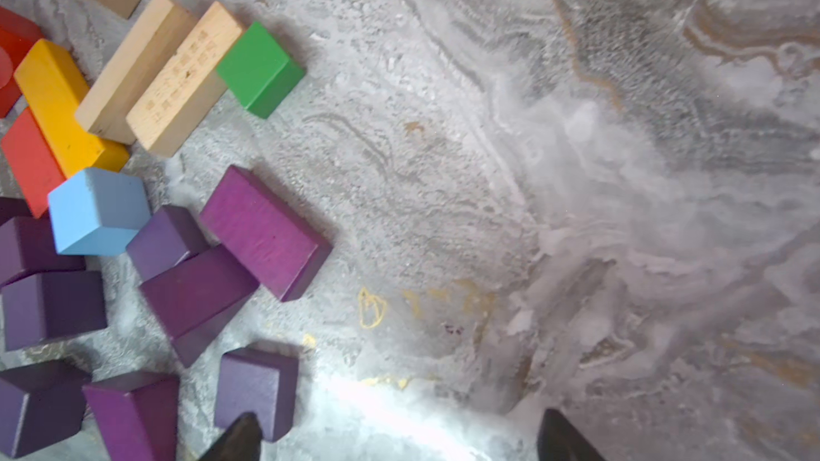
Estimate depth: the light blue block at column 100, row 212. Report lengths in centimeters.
approximately 17.7 centimeters
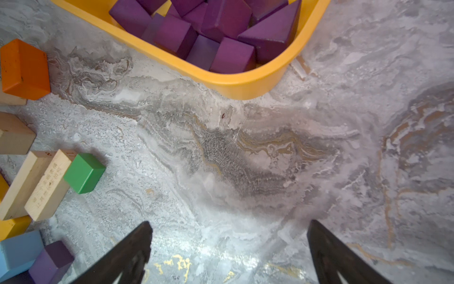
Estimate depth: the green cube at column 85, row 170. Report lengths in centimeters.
approximately 16.9 centimeters
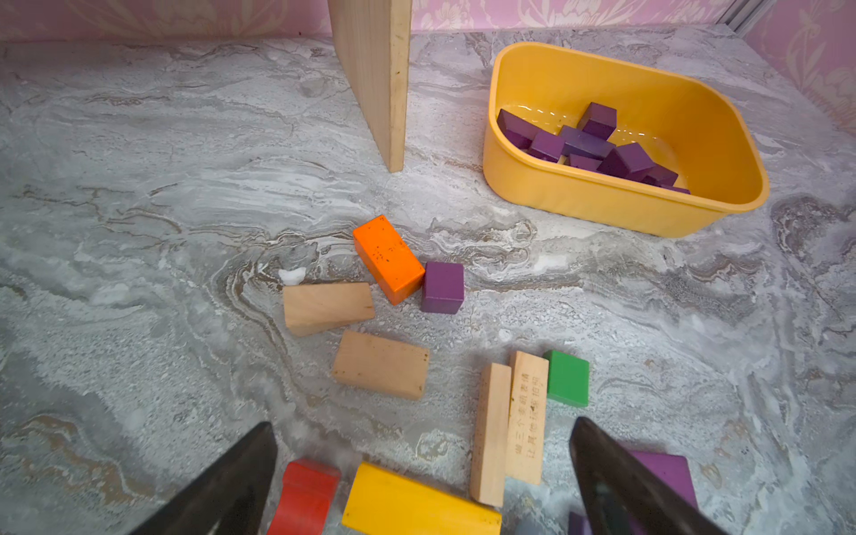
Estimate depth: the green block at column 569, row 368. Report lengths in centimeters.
approximately 22.0 centimeters
